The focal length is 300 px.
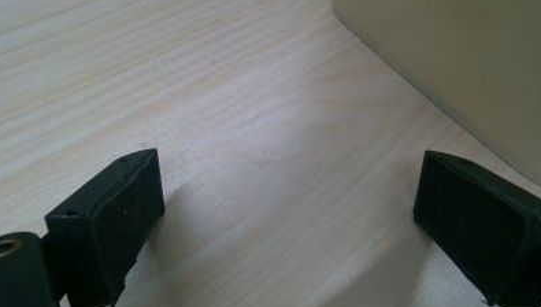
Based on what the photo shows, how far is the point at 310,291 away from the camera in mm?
112

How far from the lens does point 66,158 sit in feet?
0.42

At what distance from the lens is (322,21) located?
173 millimetres

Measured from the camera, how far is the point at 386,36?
0.16 m

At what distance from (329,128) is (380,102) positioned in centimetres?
3.2

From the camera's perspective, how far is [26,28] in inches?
6.21

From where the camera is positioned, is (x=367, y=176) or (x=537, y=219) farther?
(x=367, y=176)

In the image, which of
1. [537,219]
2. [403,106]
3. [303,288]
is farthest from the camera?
[403,106]

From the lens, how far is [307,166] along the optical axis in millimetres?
134

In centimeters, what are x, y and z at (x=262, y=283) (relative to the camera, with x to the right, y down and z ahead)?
(-0.3, 4.9, 11.2)

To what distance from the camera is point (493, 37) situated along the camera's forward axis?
12.1 cm

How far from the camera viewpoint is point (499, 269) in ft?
0.25

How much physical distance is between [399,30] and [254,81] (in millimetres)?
78

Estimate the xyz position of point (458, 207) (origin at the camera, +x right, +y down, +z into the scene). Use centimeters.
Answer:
(5.5, 1.6, 8.8)

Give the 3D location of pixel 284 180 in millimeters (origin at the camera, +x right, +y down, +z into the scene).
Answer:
(6, 12, 131)

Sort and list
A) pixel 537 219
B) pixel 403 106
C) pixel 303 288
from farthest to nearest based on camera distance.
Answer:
pixel 403 106
pixel 303 288
pixel 537 219

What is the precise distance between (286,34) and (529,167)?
0.448 ft

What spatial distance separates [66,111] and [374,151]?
146 mm

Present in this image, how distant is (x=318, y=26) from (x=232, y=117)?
0.08 meters

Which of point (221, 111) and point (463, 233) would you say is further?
point (221, 111)

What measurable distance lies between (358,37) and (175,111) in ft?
0.36

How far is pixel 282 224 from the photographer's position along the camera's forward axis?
0.402 feet
